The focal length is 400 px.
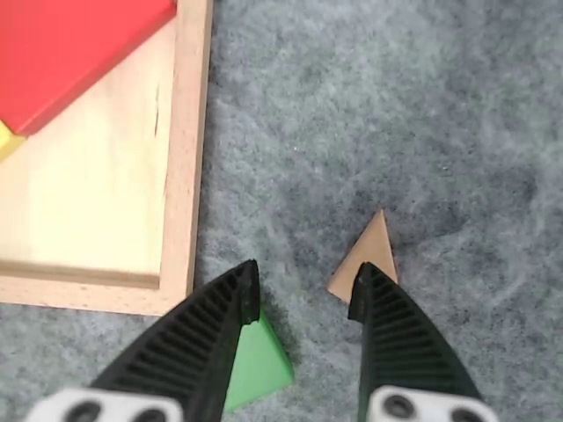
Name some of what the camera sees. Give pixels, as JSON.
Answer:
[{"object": "tan triangle", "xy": [368, 259]}]

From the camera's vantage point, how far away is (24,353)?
0.15 meters

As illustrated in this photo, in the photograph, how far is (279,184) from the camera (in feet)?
0.47

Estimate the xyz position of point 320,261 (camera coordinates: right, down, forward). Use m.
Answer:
(0.011, 0.019, 0.148)

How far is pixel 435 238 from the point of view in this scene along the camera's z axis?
0.482 feet

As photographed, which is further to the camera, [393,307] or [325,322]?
[325,322]

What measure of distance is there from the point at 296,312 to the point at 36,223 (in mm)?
100

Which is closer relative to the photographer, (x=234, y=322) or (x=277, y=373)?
(x=234, y=322)

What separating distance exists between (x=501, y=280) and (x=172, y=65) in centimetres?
14.2

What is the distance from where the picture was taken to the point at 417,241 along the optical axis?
0.15 m

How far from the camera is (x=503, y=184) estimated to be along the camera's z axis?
0.475ft

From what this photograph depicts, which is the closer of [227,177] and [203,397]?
[203,397]

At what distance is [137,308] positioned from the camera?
0.14 metres

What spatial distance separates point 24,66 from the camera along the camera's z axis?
12.9 cm

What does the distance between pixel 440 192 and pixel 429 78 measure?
0.134ft

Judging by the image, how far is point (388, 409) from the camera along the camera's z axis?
0.07m

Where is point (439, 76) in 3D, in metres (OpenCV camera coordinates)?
(0.053, -0.048, 0.141)

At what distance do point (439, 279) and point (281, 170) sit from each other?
0.07 m
